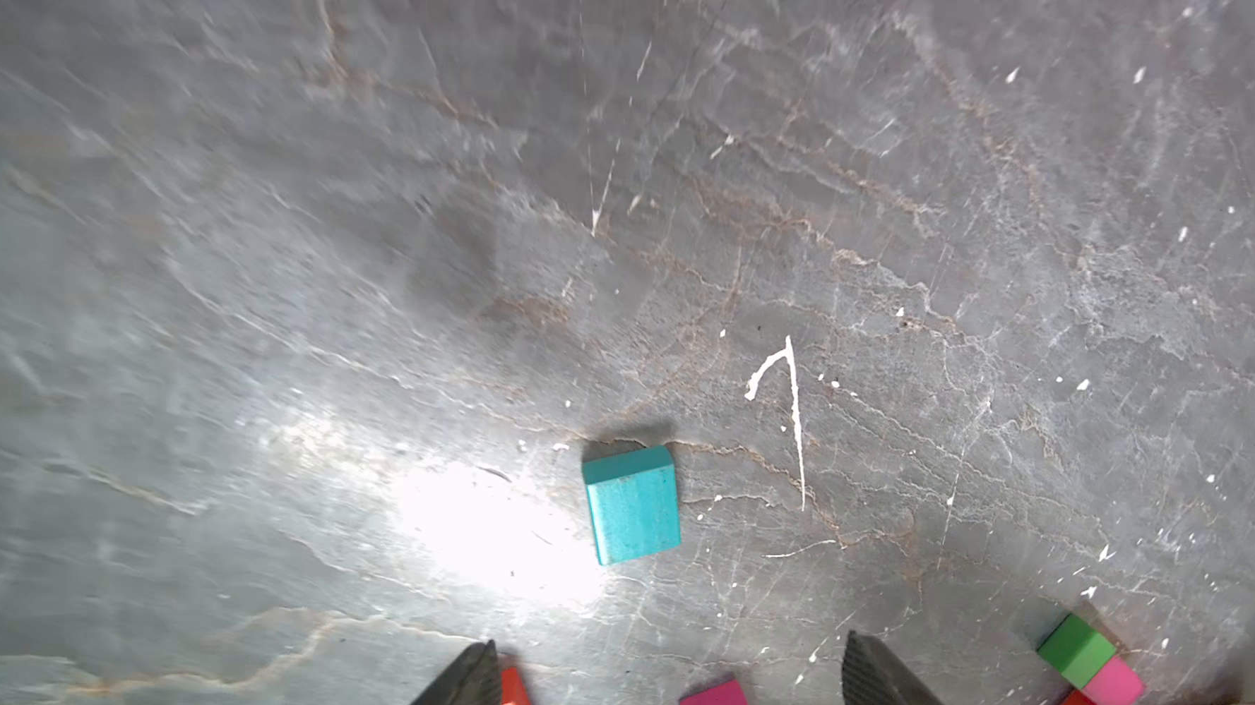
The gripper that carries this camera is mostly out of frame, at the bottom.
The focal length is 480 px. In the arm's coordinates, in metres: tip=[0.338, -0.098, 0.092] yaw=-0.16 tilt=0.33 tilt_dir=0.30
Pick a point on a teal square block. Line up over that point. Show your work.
Teal square block: pixel (633, 504)
Spot straight below the gripper: (614, 510)
Gap right in the image ≈ 0.006 m
Gap up in the image ≈ 0.001 m
Image right, in the arm's axes = (cos(yaw), sin(yaw)) = (cos(-0.16), sin(-0.16)) = (0.987, -0.159)
Image up, in the arm's axes = (-sin(yaw), cos(yaw)) = (0.159, 0.987)
Move = gap right × image right + gap up × image up = 0.006 × (0.987, -0.159) + 0.001 × (0.159, 0.987) = (0.006, 0.000) m
New position = tip + move = (0.338, -0.098) + (0.006, 0.000) = (0.344, -0.098) m
Distance to move = √(0.006² + 0.000²) = 0.006 m
Lined up before moving (within 0.02 m)? 0.006 < 0.02, so yes
